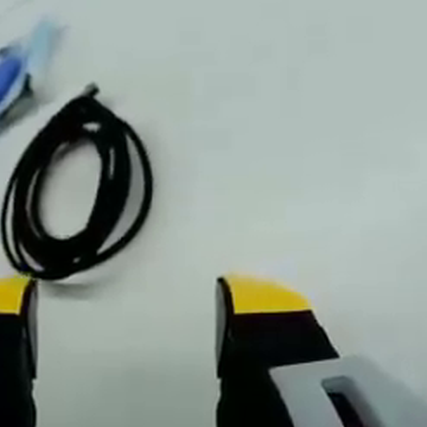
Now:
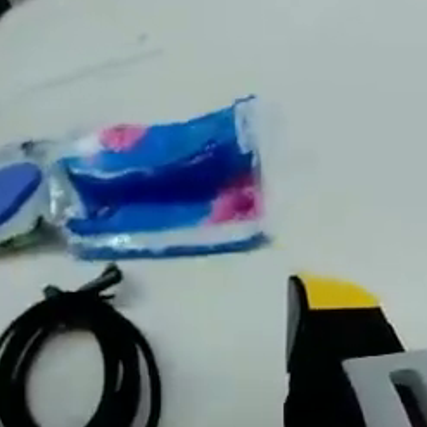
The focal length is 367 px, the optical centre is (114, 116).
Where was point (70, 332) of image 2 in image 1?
[69, 147]
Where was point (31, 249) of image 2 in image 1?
[24, 115]
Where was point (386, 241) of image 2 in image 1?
[293, 7]
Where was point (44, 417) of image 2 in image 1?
[54, 227]
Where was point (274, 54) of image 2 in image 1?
out of view
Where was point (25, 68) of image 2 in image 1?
out of view
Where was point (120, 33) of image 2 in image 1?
out of view
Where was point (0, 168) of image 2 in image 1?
out of view
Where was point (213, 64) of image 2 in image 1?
out of view
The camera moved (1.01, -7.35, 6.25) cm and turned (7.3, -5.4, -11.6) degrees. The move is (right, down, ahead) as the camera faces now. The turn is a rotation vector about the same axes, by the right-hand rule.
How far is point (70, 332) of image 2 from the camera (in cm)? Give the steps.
In image 1: (69, 147)
Lens distortion: too large to triangulate
Depth ≈ 18.2 cm
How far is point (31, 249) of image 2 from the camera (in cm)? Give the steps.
In image 1: (24, 115)
Lens distortion: too large to triangulate
Depth ≈ 25.3 cm
